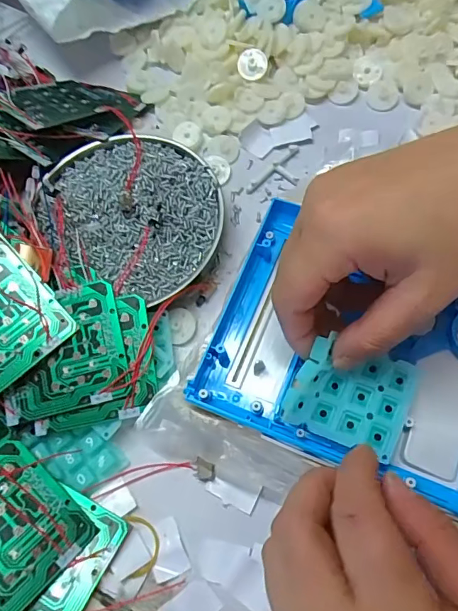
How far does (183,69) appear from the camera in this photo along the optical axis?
1.225 feet

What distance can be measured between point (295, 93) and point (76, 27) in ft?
0.603

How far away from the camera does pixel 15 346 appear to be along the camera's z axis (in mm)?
264

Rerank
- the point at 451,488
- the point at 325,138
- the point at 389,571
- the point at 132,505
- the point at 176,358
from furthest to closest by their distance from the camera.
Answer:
the point at 325,138 → the point at 176,358 → the point at 132,505 → the point at 451,488 → the point at 389,571

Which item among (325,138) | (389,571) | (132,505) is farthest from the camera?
(325,138)

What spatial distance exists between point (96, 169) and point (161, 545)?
0.248 meters

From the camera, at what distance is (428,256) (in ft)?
0.572

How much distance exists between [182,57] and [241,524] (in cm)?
34.7

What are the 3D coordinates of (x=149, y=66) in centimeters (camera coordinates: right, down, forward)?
(-6.7, -20.2, 38.7)

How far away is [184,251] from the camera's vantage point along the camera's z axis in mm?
304

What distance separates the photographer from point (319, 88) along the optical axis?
0.353 meters

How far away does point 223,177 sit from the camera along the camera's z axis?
0.338 meters

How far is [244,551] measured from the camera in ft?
0.815

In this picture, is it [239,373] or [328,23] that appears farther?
[328,23]

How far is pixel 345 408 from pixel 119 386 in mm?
127

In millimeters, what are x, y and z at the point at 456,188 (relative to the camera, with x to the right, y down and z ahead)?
(83, -43, 168)

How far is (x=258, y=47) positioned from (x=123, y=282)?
0.709 feet

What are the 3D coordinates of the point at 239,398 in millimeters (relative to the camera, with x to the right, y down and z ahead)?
(6, 50, 247)

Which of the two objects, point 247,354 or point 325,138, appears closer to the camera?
point 247,354

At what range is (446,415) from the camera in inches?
9.48

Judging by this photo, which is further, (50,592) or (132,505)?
(132,505)

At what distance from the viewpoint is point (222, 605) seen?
0.787ft

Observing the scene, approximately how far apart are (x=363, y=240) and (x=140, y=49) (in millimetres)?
318
